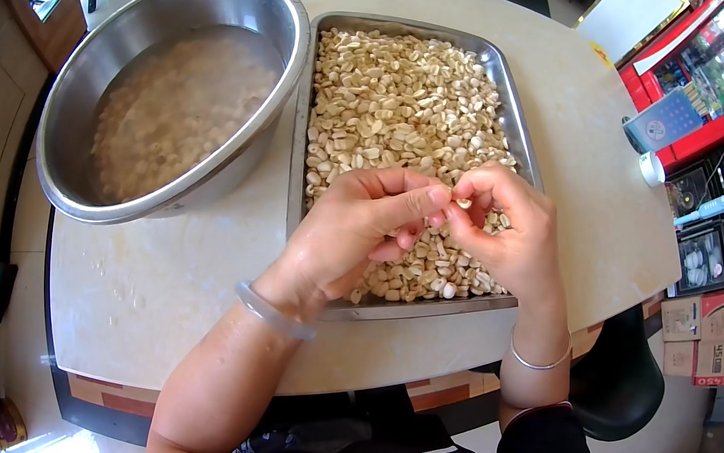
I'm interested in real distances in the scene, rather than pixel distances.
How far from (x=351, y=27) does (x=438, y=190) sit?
0.319 m

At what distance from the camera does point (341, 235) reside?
0.614ft

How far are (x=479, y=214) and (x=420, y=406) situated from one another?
3.211 ft

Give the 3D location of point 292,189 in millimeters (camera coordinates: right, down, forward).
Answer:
(-64, -33, 271)

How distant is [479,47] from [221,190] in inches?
16.24

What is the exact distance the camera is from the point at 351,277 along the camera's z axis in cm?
21.4

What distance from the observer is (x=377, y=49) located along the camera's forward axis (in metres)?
0.329

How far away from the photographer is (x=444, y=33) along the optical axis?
38.4cm

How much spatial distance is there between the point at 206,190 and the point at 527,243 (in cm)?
29.1

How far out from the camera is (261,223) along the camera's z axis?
29.6cm

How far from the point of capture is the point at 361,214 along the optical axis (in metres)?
0.191

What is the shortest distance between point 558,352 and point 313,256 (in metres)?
0.255

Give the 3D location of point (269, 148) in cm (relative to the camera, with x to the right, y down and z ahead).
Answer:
(-9.5, -8.0, 29.5)

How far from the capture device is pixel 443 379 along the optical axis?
95.6cm

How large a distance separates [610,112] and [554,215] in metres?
0.552

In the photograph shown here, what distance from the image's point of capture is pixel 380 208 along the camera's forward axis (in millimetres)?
193

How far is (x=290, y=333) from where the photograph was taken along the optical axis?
0.671 ft

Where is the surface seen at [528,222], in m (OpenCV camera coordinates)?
(0.109, -0.003, 0.177)
